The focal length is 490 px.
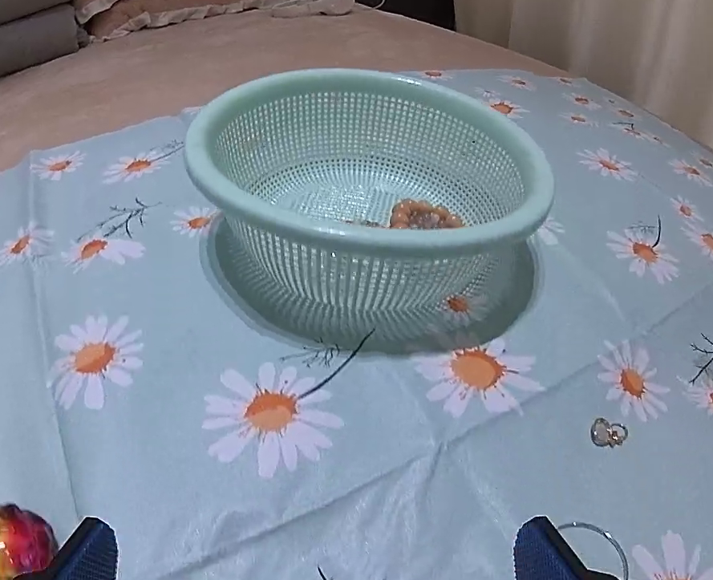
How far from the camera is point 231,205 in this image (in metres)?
0.213

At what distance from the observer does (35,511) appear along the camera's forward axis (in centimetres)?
16.6

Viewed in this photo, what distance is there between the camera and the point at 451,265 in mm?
231

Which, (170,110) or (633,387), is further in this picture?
(170,110)

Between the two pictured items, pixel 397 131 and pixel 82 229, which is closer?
pixel 82 229

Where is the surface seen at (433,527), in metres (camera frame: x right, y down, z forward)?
(0.033, 0.094, 0.181)

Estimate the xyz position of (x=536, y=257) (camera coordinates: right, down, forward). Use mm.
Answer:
(122, -26, 322)

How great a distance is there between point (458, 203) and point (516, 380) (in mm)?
157

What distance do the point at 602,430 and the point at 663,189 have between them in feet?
1.076

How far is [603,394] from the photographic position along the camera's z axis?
243 mm

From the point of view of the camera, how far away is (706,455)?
0.217m

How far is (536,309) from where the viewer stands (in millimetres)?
284

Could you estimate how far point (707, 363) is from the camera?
0.888 feet

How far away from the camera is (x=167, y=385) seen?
0.722 feet

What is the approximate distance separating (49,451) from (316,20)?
1.050 metres

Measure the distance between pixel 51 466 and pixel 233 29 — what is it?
3.319ft

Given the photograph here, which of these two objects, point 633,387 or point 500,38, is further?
point 500,38

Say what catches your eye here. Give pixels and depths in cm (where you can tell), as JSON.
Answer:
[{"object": "green basket", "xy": [369, 182], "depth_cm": 37.2}, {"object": "thin ring", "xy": [604, 543]}, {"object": "daisy cloth", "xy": [235, 358], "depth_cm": 23.6}, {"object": "rainbow ball", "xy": [6, 557], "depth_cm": 13.5}, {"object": "bead bracelet", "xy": [423, 214]}, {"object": "small clear earring", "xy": [608, 433]}]
